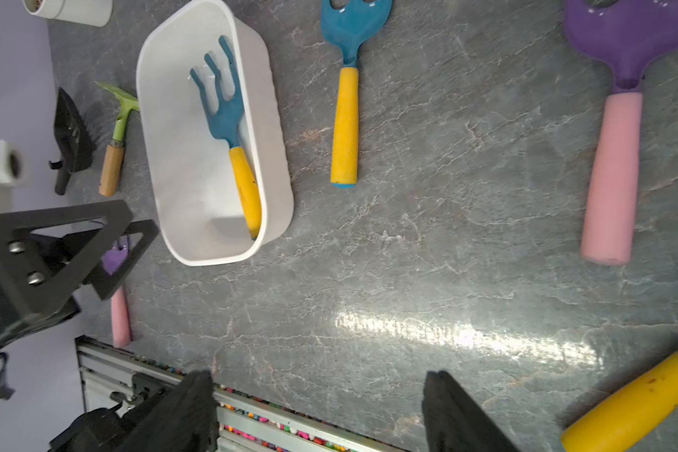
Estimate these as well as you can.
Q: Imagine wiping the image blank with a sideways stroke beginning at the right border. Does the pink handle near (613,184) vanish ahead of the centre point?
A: Yes
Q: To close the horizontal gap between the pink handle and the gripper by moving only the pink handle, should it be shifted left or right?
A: Left
